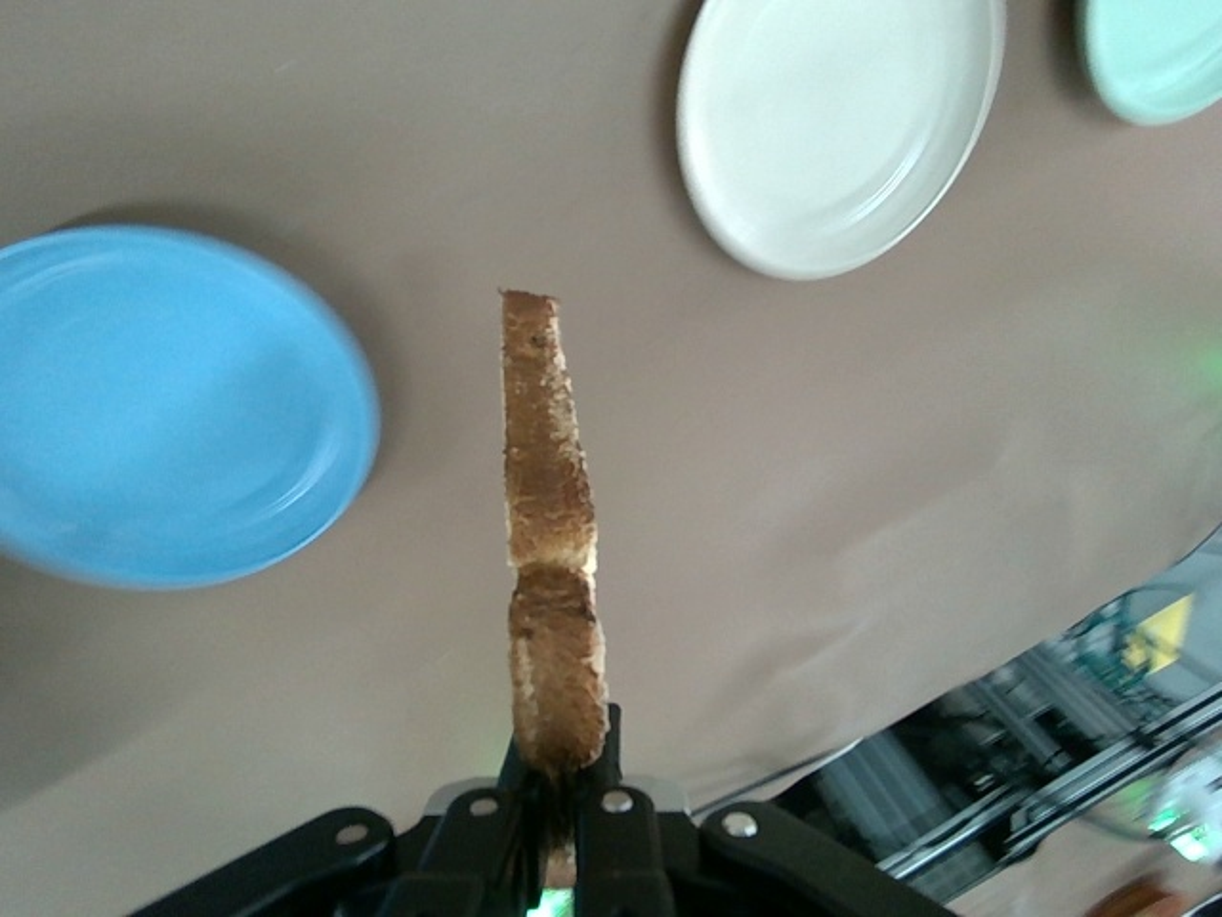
[request] What is the depth value of the blue plate near (188, 400), in inches? No need to be exact. Reply in plain English.
[reply] Roughly 15 inches from the viewpoint.
[request] Need depth of the bread slice near (548, 507) from the camera. In inches, please. No need to be exact. Reply in plain English.
[reply] Its depth is about 5 inches.
